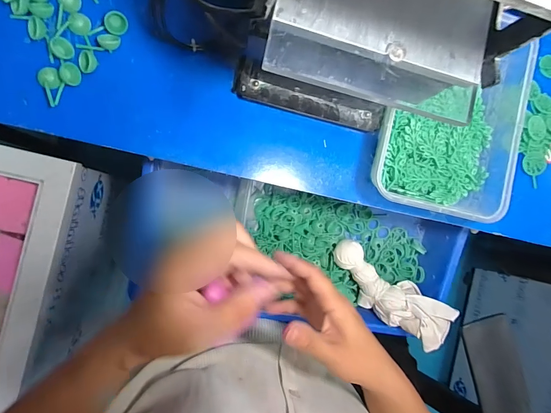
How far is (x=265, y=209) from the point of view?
0.479 meters

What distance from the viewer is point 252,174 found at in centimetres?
34.8

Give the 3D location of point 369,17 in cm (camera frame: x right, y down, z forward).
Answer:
(5.6, -11.2, 20.0)

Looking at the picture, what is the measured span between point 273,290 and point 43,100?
0.936 feet

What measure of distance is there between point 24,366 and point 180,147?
1.192 ft

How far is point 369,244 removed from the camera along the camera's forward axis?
0.515 metres

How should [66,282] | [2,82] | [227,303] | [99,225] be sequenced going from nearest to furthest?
1. [227,303]
2. [2,82]
3. [66,282]
4. [99,225]

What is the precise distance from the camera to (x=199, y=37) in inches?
13.07

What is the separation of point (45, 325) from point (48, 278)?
7.3cm

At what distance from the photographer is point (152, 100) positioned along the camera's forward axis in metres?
0.329

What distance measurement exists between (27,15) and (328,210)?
40.1 cm

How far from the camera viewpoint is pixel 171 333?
0.219 meters

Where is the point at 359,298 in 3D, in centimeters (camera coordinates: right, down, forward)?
(12.6, 13.7, 50.4)

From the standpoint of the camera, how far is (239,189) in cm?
47.5

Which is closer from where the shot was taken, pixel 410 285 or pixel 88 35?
pixel 88 35

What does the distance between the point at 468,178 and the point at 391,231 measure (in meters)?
0.172

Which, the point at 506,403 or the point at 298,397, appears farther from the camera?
the point at 506,403

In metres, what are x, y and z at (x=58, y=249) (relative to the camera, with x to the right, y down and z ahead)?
(-0.292, 0.058, 0.452)

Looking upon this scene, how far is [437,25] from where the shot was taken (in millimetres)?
211

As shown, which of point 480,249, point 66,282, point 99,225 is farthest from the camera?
point 480,249

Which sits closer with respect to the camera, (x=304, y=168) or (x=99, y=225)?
(x=304, y=168)

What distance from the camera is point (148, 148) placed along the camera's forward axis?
32.8cm

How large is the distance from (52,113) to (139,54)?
98mm
